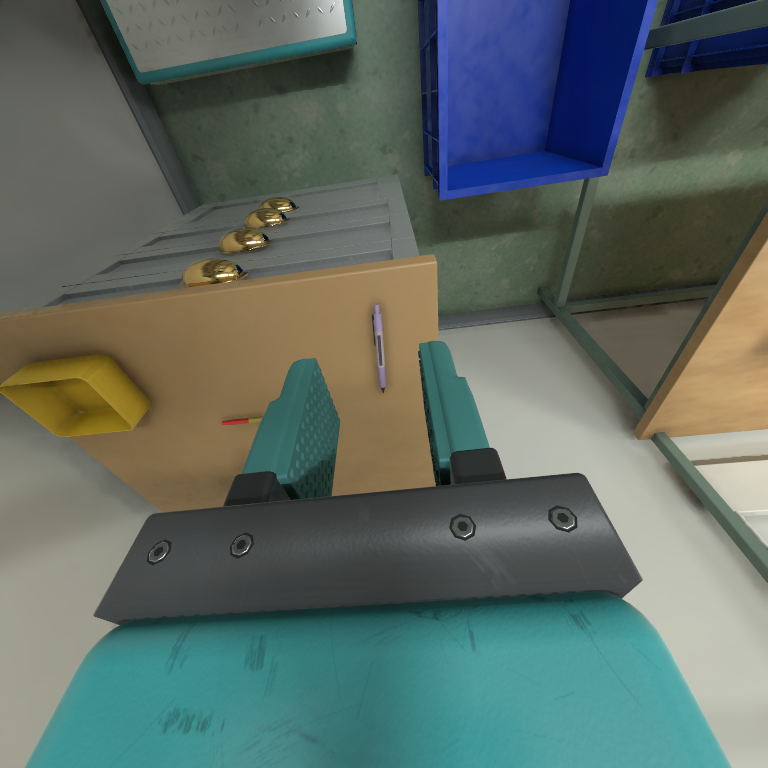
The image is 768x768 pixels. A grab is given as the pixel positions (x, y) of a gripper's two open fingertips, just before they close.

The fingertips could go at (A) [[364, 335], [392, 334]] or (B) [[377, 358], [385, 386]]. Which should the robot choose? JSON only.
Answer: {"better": "A", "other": "too_narrow"}

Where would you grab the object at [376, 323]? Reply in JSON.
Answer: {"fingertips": [[368, 350], [392, 349]]}

